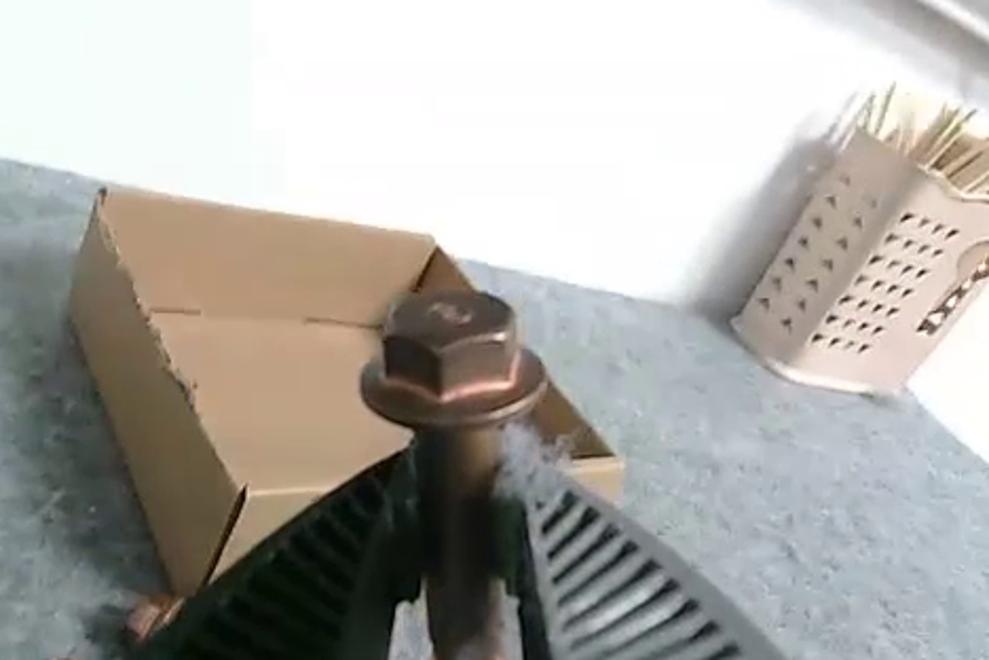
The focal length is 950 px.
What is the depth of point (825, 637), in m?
0.40
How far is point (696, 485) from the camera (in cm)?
46.3
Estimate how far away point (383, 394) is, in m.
0.11
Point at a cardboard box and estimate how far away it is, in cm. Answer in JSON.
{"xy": [227, 322], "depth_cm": 39.8}
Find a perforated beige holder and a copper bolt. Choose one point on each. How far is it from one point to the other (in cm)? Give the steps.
Perforated beige holder: at (884, 259), depth ≈ 60.4 cm
Copper bolt: at (453, 375), depth ≈ 10.9 cm
Offset across the image ≈ 25.9 cm
Depth offset = 60.4 − 10.9 = 49.5 cm
Straight-line distance = √(offset across the image² + depth offset²) = √(25.9² + 49.5²) = 55.9 cm
